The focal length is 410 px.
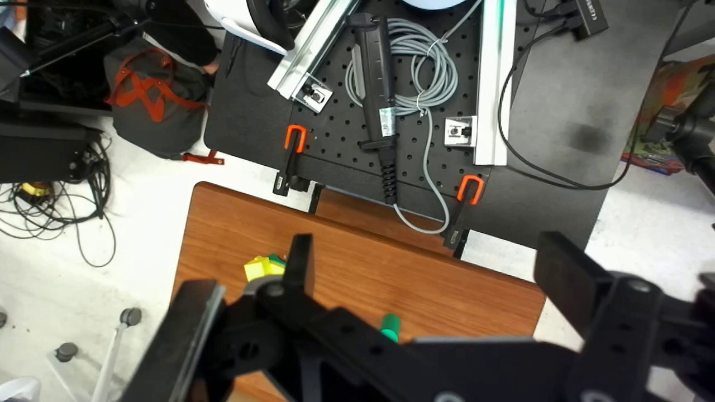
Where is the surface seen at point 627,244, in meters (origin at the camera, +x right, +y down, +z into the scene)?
(0.862, 0.136, 1.313)

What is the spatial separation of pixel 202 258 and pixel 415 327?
0.382 m

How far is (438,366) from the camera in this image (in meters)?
0.084

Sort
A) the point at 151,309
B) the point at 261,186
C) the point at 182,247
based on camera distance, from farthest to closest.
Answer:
the point at 151,309 → the point at 261,186 → the point at 182,247

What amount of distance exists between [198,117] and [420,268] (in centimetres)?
105.2

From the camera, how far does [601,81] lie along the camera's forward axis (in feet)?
1.769

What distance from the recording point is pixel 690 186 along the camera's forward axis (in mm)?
1259

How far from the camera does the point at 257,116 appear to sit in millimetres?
649

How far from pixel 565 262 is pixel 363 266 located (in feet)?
1.730

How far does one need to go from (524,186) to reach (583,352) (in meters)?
0.526

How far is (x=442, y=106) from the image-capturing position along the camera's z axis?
583mm

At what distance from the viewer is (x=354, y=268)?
0.660 meters

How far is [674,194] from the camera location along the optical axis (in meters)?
1.270

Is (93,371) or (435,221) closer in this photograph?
(435,221)

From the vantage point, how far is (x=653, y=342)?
90 millimetres

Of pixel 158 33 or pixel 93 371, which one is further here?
pixel 93 371

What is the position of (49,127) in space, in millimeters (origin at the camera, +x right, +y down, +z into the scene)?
(-1099, -267, 1463)

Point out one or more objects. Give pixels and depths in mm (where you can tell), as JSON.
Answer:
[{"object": "tabletop", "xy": [358, 266], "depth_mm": 659}, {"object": "green cylinder", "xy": [390, 325]}]
